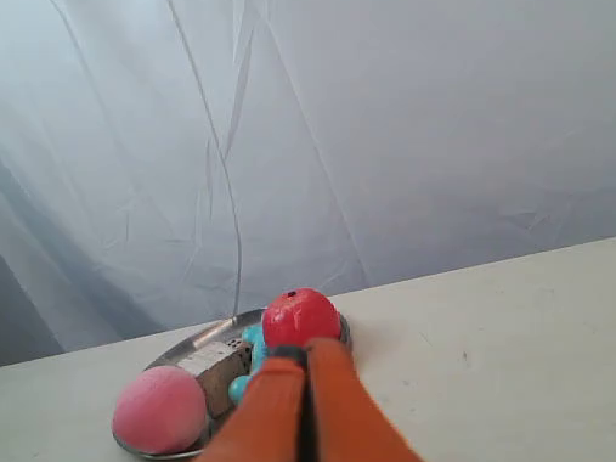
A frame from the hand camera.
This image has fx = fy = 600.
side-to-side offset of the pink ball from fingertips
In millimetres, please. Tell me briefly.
The lateral offset of the pink ball from the gripper fingertips is 125 mm left.
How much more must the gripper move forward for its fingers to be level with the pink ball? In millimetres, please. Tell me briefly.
The axial distance from the jaws to the pink ball is 337 mm.
